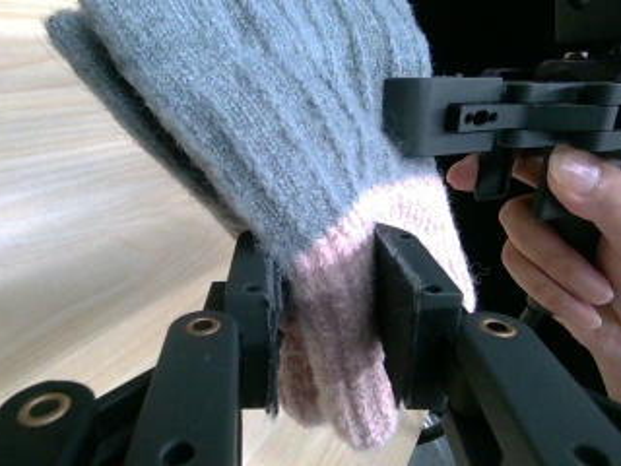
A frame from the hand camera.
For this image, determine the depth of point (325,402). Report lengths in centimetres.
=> Roughly 9.5 centimetres
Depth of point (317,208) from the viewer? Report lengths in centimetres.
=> Roughly 9.0 centimetres
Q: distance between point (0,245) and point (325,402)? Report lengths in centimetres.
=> Roughly 17.9 centimetres
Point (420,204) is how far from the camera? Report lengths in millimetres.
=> Roughly 127 millimetres
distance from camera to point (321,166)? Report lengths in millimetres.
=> Roughly 92 millimetres
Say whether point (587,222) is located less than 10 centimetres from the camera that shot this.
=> Nope
